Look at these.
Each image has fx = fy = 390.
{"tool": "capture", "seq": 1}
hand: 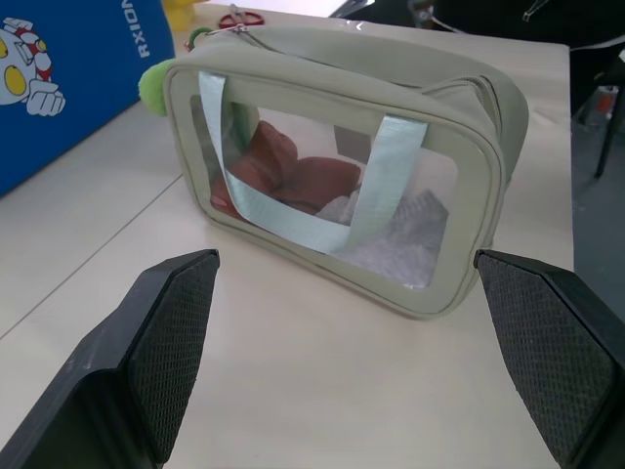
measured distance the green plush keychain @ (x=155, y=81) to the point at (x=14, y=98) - 20.7 cm
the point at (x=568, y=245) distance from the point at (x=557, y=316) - 32.0 cm
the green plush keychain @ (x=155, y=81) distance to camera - 29.1 cm
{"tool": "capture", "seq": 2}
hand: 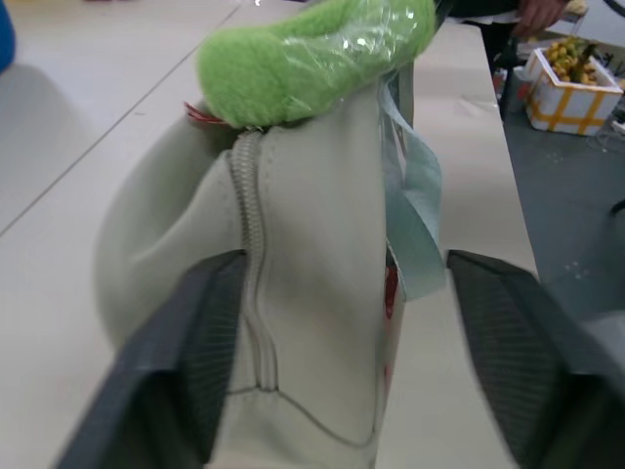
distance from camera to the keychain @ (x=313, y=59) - 10.0 cm
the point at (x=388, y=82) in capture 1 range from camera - 21.8 cm
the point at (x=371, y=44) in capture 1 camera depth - 26.0 cm
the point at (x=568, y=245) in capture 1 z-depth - 33.4 cm
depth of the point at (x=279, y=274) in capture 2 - 10.5 cm
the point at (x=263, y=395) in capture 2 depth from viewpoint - 11.5 cm
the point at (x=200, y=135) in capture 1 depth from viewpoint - 30.7 cm
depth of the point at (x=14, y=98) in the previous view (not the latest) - 38.4 cm
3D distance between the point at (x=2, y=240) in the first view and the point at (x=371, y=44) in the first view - 37.4 cm
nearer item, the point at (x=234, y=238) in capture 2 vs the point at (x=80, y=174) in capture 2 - the point at (x=234, y=238) in capture 2
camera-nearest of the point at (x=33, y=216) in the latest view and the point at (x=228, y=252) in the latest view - the point at (x=228, y=252) in the latest view
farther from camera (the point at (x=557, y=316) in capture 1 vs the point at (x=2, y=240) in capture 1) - the point at (x=2, y=240) in capture 1
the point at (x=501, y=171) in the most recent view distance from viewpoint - 36.8 cm
